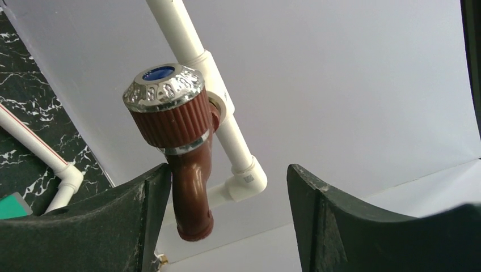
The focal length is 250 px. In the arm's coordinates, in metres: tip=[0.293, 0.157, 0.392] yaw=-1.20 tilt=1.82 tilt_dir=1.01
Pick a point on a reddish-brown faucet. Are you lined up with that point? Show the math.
Reddish-brown faucet: at (176, 116)
Going straight down, the gripper lands: left of the image
Gap right in the image ~ -0.040 m, after correcting for the viewing angle (in raw pixels, the point is right of the landing spot)
Gap up in the image ~ -0.038 m
Image right, in the arm's axes = (cos(yaw), sin(yaw)) = (cos(-1.20), sin(-1.20)) = (0.362, -0.932)
Image up, in the arm's axes = (-sin(yaw), cos(yaw)) = (0.932, 0.362)
Move = gap right * image right + gap up * image up = -0.040 * (0.362, -0.932) + (-0.038) * (0.932, 0.362) = (-0.050, 0.024) m
Goal = tip + move = (0.293, 0.157) + (-0.050, 0.024) = (0.243, 0.181) m
Length of the move = sqrt((-0.050)**2 + 0.024**2) = 0.055 m
Lined up (within 0.02 m)? 0.055 >= 0.02, so no
